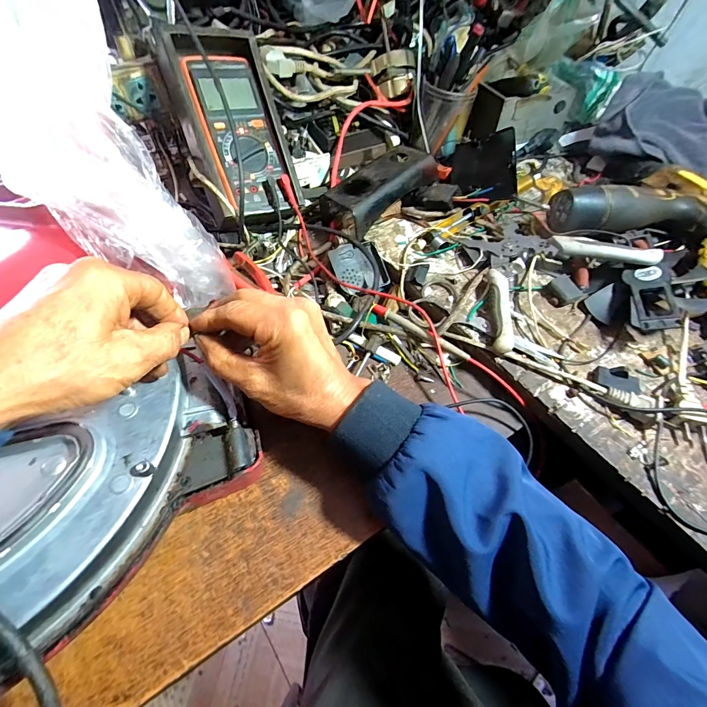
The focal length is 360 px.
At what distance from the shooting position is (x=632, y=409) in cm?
30.5

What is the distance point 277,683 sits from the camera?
843mm

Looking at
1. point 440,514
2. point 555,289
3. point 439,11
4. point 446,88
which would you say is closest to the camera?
point 440,514

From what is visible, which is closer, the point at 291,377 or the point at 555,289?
the point at 291,377

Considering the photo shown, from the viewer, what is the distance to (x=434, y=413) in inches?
10.60

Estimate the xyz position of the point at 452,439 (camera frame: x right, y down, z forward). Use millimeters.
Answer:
(70, 61, 259)

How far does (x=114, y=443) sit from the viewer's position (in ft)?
0.820

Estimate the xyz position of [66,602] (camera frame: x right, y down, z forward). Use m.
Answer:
(-0.163, 0.141, 0.206)

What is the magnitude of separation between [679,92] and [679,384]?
0.422m

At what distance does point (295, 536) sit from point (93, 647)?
14.6cm

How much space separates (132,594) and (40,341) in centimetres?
19.6

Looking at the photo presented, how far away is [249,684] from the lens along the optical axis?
0.841 metres

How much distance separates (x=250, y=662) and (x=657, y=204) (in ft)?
3.786

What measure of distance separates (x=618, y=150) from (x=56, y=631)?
27.90 inches

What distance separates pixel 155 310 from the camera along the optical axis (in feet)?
0.845

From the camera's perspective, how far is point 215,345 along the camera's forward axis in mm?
263

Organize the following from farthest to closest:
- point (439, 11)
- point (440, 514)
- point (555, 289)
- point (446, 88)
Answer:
point (439, 11) > point (446, 88) > point (555, 289) > point (440, 514)

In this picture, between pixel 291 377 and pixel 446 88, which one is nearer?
pixel 291 377

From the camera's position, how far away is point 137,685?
0.234 m

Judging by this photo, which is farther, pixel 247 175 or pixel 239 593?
pixel 247 175

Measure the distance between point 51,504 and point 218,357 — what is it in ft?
0.423

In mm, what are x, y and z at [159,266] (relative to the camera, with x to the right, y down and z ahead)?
(-162, -73, 304)

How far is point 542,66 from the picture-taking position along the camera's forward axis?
55.3 cm
